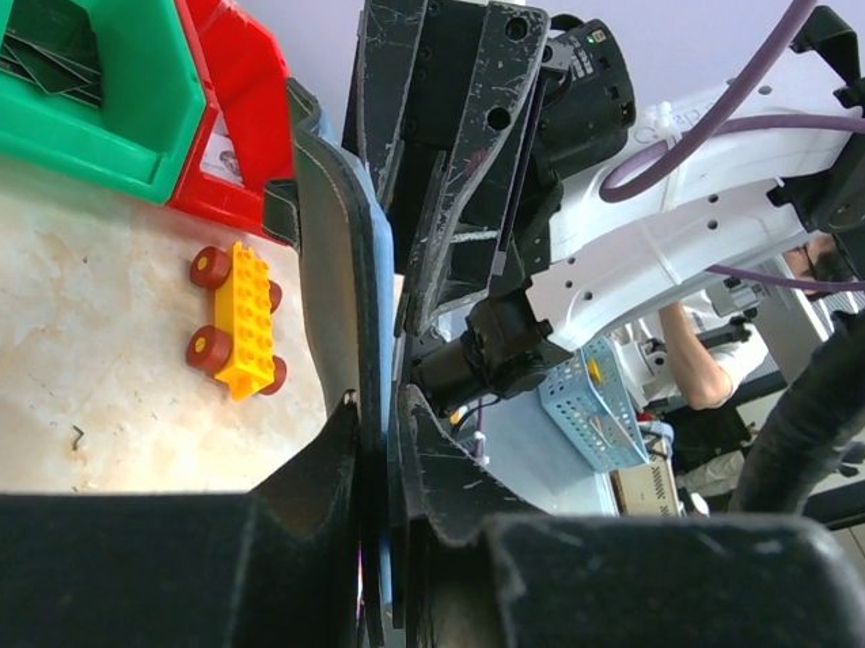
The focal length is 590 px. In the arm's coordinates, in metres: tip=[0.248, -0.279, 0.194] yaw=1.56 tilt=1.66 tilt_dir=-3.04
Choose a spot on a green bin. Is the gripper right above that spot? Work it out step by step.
Green bin: pixel (120, 144)
Spot straight below the gripper: (31, 595)
Error right in the picture ~ -0.074 m (measured in the arm's xy plane; from this camera angle, the point appears right of the landing spot)
Error up in the picture ~ 0.205 m
Picture right, in the arm's axes = (cos(yaw), sin(yaw)) = (cos(1.56), sin(1.56)) = (0.011, 1.000)
Picture up, in the arm's axes = (-sin(yaw), cos(yaw)) = (-1.000, 0.011)
Move = error right * picture right + error up * picture up = -0.074 * (0.011, 1.000) + 0.205 * (-1.000, 0.011) = (-0.206, -0.072) m
Goal = tip + move = (0.248, -0.279) + (-0.206, -0.072) = (0.042, -0.351) m
Length of the move = sqrt((-0.206)**2 + (-0.072)**2) = 0.218 m
Lined up (within 0.02 m)? 0.218 >= 0.02, so no
